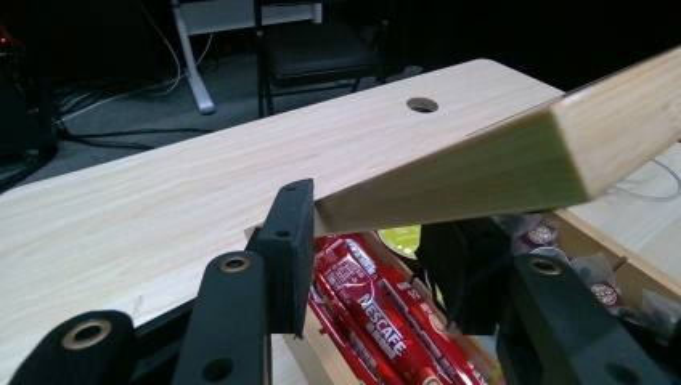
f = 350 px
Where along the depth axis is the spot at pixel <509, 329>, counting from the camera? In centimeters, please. 7.4 centimeters.
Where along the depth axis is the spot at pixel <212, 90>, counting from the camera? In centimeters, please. 186.6 centimeters.
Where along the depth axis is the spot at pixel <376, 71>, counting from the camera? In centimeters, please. 122.0 centimeters.
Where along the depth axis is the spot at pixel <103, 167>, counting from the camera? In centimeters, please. 41.2 centimeters.
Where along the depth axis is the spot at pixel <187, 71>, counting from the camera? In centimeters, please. 194.2 centimeters.
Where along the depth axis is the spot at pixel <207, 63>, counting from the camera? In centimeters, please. 209.8 centimeters.
